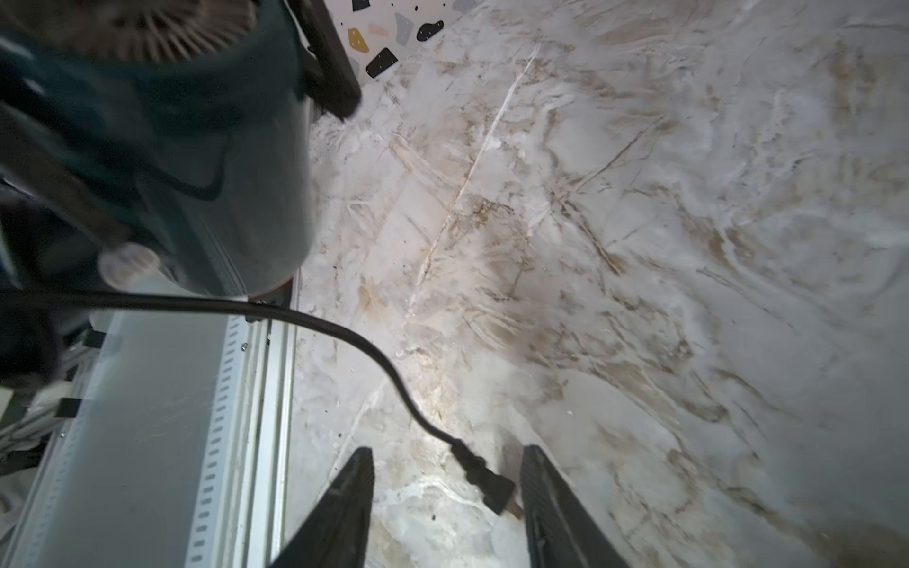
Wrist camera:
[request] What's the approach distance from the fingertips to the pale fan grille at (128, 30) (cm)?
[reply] Still 2.1cm.
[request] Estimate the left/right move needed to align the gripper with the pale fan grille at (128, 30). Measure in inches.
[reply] Just about 2.8in to the left.
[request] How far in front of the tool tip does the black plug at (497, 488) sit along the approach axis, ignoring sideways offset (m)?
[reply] Roughly 0.074m.
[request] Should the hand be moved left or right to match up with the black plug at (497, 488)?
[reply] Right, I think.
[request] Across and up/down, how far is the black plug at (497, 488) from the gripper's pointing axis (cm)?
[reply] It's 3.3cm to the right and 12.7cm down.
